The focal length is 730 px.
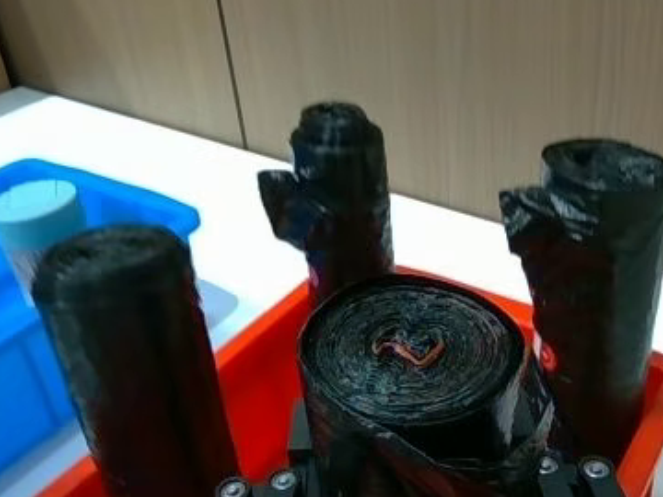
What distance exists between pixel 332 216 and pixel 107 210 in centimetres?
23.0

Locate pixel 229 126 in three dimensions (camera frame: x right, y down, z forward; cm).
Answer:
(-9.3, -11.3, 66.9)

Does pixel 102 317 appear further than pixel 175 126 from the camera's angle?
No

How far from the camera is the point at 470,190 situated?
0.521 m

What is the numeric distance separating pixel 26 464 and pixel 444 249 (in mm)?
280

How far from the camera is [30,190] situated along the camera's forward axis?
44.3 cm

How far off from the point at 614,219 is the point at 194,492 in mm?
162

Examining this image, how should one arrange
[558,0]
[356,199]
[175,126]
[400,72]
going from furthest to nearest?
[175,126], [400,72], [558,0], [356,199]

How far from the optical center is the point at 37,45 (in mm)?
822

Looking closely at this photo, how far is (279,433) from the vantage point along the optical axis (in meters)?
0.352

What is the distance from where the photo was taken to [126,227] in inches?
8.87

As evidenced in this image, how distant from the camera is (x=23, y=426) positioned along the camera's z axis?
0.375 m

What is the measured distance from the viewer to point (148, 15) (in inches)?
26.25

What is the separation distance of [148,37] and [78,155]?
0.130m

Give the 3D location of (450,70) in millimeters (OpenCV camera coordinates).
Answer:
(81, -121, 481)

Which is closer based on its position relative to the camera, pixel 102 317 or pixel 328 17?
pixel 102 317

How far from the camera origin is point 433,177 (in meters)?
0.537

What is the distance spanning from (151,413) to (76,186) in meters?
0.292

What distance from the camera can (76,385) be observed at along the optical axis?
0.227m

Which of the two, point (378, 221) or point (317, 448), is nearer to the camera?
point (317, 448)

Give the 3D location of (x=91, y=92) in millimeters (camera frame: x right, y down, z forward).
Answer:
(-260, -170, 799)

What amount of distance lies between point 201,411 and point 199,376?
1.3 cm

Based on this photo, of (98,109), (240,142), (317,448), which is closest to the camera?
(317,448)
